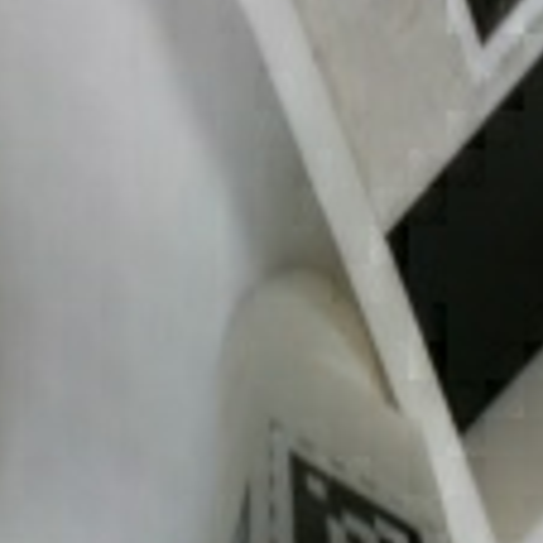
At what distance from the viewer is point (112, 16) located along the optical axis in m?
0.140

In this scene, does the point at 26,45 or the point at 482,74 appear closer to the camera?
the point at 482,74

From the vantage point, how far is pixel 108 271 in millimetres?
148

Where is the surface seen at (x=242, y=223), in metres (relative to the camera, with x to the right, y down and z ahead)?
(-0.006, -0.005, 0.147)

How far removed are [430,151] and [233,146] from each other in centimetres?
4.1

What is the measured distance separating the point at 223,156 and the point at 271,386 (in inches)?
1.51

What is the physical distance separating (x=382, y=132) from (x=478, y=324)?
0.047 m

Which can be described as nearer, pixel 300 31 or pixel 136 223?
pixel 300 31

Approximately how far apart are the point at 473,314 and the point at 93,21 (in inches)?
3.15

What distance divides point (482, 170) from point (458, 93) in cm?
3.3

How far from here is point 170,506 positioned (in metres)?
0.156

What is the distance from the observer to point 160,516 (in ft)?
0.514

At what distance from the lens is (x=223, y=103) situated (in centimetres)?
14.3

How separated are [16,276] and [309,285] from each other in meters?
0.056

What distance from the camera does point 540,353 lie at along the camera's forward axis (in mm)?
156

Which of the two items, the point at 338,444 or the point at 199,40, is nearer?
the point at 338,444

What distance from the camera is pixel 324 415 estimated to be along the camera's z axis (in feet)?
0.371

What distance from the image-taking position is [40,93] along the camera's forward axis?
0.142 meters

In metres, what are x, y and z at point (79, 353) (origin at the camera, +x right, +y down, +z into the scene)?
(-0.038, 0.009, 0.150)

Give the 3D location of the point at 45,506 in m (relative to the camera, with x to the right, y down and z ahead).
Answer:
(-0.046, 0.027, 0.155)

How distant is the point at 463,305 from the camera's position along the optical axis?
15.3 centimetres
